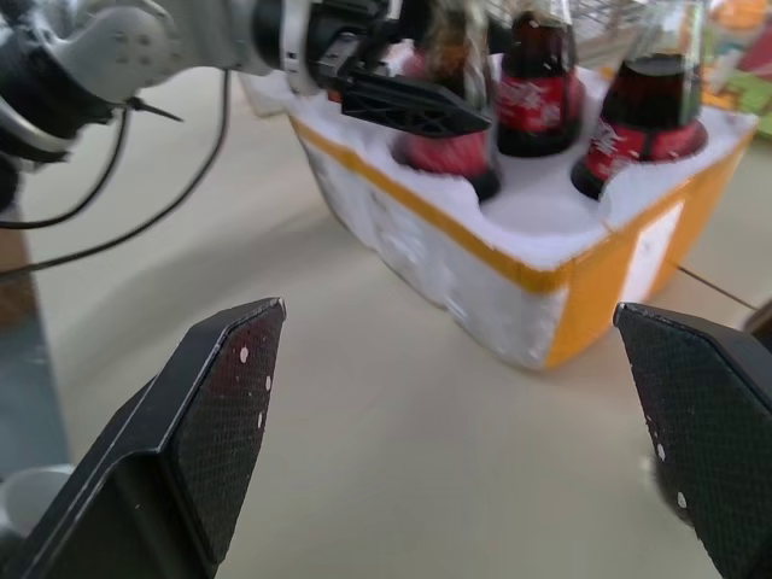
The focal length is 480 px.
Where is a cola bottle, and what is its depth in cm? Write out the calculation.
Position in the image: (649, 113)
Opposite edges: (611, 83), (698, 122)
Size in pixels = √((698 − 611)² + (122 − 83)²) = 95 px
True size ≈ 4.8 cm
Distance from the camera = focal length × true size / size in pixels = 480 × 4.8 / 95 = 24.3 cm
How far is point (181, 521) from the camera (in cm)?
6.1
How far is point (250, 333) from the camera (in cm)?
8.2
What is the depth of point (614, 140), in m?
0.252
